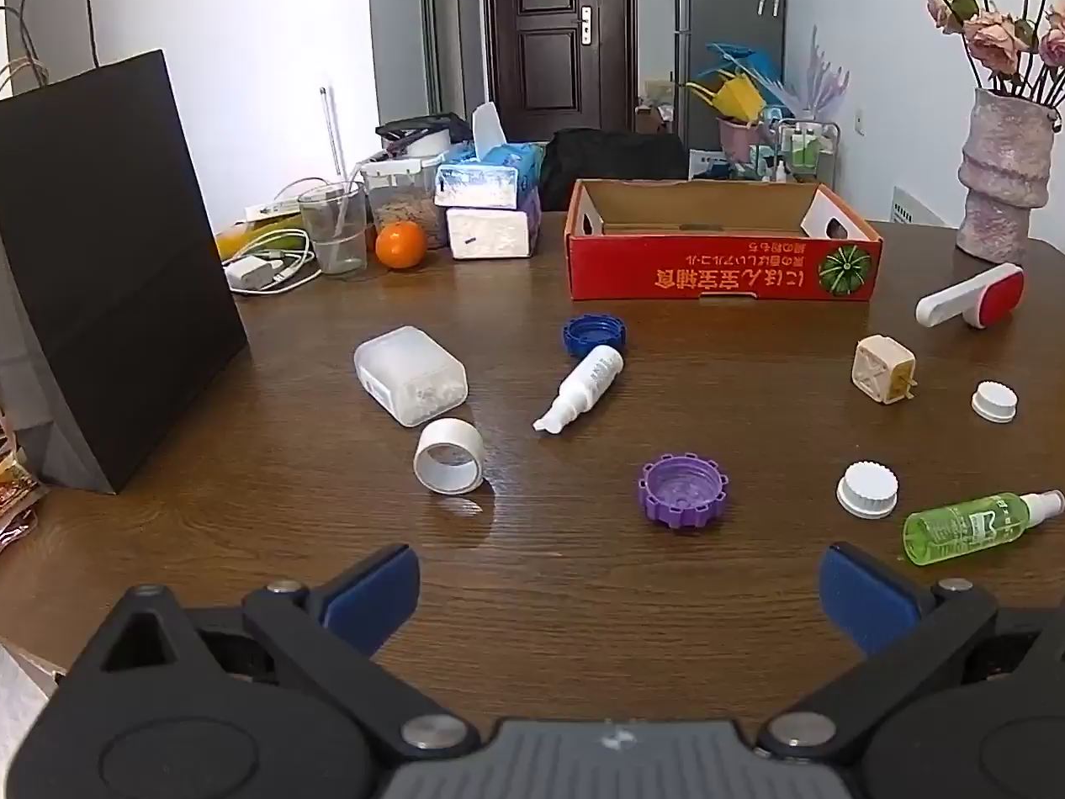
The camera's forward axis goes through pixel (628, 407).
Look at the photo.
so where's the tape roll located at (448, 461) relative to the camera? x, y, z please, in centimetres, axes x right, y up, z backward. (-11.2, -4.4, -39.8)
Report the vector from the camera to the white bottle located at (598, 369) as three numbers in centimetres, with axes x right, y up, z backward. (-1.7, 1.9, -48.6)
